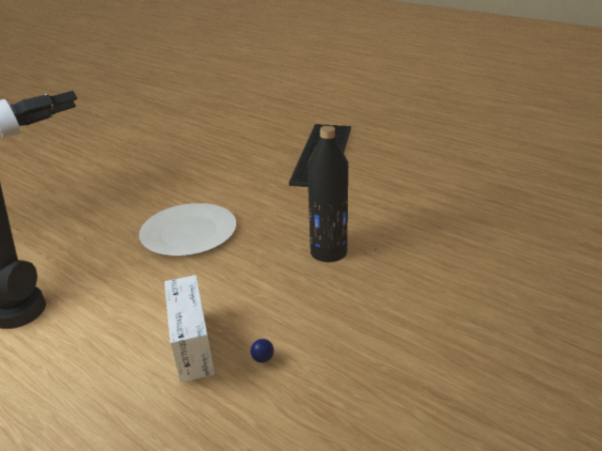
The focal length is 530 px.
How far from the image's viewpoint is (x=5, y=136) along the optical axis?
1.126 metres

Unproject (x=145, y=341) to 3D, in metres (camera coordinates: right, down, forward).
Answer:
(-0.295, 0.221, 1.028)

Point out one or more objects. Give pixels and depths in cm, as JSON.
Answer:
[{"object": "box", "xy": [188, 329], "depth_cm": 90.9}, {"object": "ball", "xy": [261, 350], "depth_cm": 94.4}, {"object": "plate", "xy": [187, 229], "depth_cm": 134.1}, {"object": "bottle", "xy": [328, 199], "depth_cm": 111.9}]

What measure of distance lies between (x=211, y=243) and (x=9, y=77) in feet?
5.659

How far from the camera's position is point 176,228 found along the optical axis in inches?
53.02

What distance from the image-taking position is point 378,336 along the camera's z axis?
3.307 feet

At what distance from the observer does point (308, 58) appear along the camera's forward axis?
259.3 cm

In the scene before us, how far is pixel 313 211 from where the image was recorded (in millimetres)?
1154

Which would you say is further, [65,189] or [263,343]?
[65,189]

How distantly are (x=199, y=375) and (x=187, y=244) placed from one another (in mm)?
418

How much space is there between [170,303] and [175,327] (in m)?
0.064

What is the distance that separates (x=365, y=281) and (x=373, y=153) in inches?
25.49

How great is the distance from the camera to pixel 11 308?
1.071 m

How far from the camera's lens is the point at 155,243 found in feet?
4.206

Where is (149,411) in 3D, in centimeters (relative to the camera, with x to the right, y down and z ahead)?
(-25.1, 30.8, 89.4)

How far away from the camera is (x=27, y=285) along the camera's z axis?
42.08 inches

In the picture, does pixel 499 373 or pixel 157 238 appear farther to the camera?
pixel 157 238

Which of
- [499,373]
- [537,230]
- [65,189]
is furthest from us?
[65,189]
